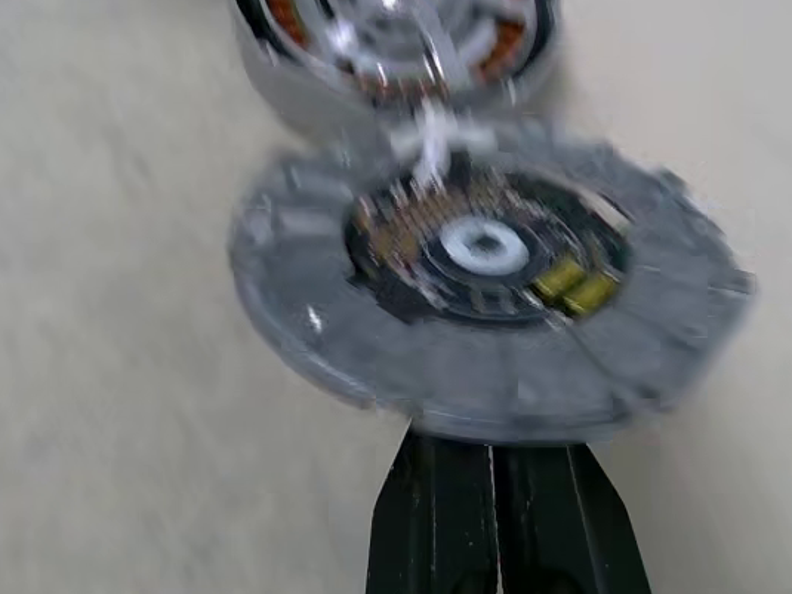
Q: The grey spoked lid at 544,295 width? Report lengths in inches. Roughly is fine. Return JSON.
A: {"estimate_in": 3}
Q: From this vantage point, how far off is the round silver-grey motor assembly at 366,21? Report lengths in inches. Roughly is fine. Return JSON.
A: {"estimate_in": 6}
